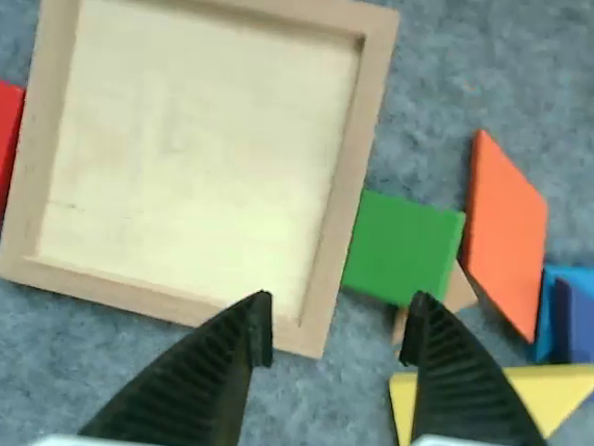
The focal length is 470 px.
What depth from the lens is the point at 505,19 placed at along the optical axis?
166 mm

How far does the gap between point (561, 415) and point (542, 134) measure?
0.316ft

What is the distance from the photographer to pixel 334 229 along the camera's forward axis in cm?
16.5

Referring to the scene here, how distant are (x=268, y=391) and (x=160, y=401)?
0.331 feet

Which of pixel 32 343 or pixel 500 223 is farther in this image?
pixel 32 343

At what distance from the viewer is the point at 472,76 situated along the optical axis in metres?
0.168

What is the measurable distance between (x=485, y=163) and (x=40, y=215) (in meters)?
0.160

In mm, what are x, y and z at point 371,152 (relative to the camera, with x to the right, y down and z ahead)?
(28, -26, 172)

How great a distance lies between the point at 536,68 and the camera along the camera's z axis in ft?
0.546

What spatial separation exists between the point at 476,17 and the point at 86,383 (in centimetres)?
19.9

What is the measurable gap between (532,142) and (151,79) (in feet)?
0.458

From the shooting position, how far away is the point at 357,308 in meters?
0.177

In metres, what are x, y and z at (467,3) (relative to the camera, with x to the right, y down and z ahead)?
(0.061, -0.078, 0.166)

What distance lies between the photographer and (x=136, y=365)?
0.183m

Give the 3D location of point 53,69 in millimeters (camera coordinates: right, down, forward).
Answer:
(-86, -55, 168)

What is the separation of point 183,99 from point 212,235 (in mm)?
51

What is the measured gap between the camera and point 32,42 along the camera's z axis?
174 millimetres

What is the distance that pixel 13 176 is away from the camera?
0.558ft

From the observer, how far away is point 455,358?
9.8 cm
